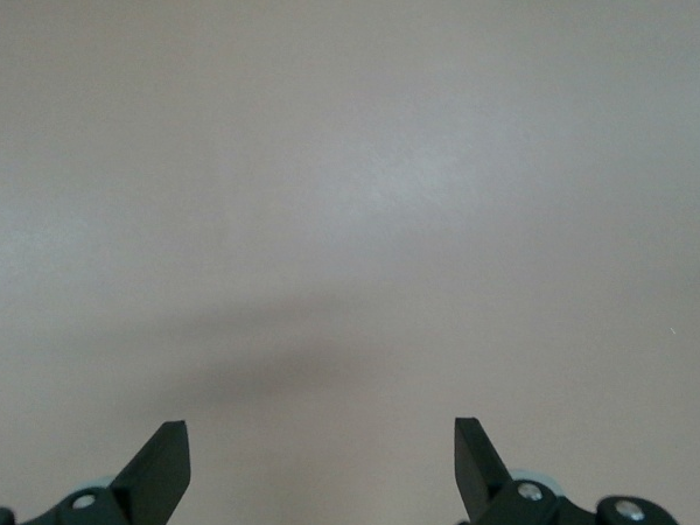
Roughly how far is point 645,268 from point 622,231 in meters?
0.060

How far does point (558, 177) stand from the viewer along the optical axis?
0.580m

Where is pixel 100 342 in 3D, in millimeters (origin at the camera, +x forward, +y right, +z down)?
(588, -326, 105)

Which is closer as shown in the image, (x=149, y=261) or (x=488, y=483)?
(x=488, y=483)

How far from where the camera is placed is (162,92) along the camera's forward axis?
0.571 m

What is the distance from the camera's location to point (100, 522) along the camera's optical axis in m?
0.097

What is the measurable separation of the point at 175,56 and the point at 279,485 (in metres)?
0.578

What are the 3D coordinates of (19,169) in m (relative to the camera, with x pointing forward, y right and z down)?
(0.574, -0.424, -0.119)

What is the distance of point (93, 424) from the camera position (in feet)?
1.949

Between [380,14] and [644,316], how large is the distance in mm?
523

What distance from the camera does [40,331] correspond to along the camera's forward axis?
0.585 metres

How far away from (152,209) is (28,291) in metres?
0.194

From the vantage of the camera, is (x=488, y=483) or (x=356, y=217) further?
(x=356, y=217)

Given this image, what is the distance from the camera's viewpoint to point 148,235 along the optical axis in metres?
0.583

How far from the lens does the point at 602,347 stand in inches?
23.49

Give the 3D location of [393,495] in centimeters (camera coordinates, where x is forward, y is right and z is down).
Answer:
(61.0, 6.0, 31.6)

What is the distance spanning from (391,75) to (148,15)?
31.4 centimetres

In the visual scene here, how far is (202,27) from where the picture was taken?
56.5cm

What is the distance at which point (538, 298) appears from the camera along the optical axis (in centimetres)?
59.2

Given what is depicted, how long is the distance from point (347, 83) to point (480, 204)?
0.230 m
